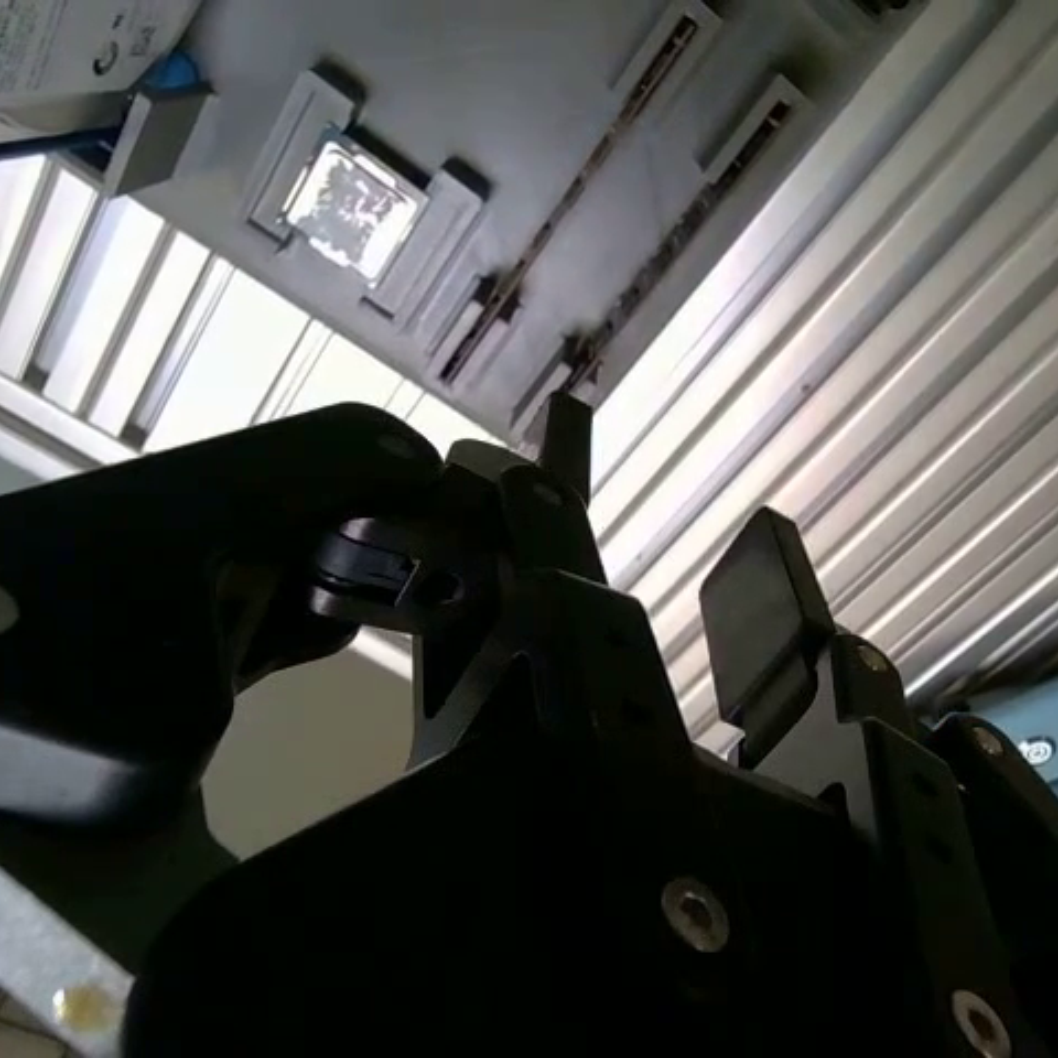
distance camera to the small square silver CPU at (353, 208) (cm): 28.0
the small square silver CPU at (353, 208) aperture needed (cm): 3.8
